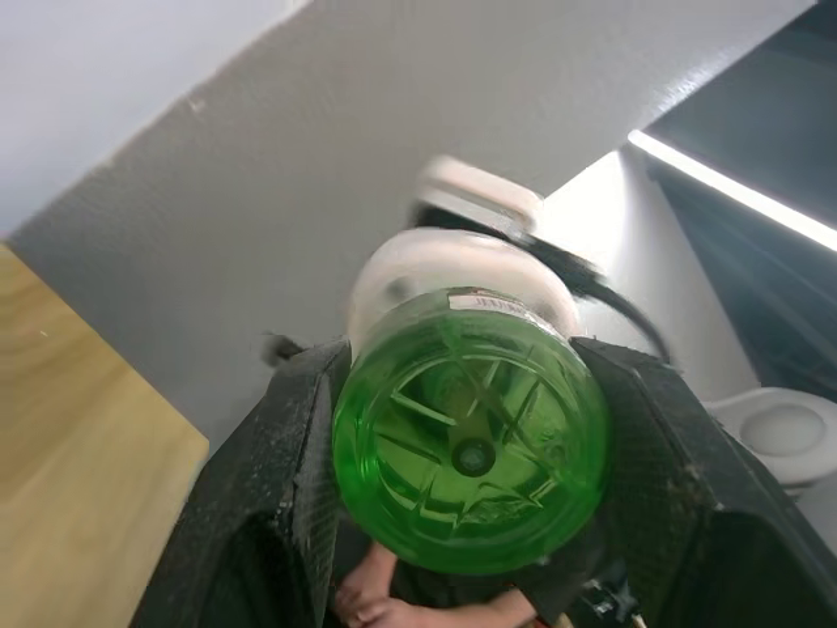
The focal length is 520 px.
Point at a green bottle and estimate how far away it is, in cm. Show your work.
Location: (471, 453)
Edges: (464, 572), (479, 289)
Apparent span = √((479 − 464)² + (572 − 289)²) = 283 px
Physical span ≈ 4.5 cm
Depth = focal length × physical span ÷ apparent span = 520 × 4.5 ÷ 283 = 8.3 cm
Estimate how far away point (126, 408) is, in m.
0.42
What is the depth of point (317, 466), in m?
0.07
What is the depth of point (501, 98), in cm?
68.6
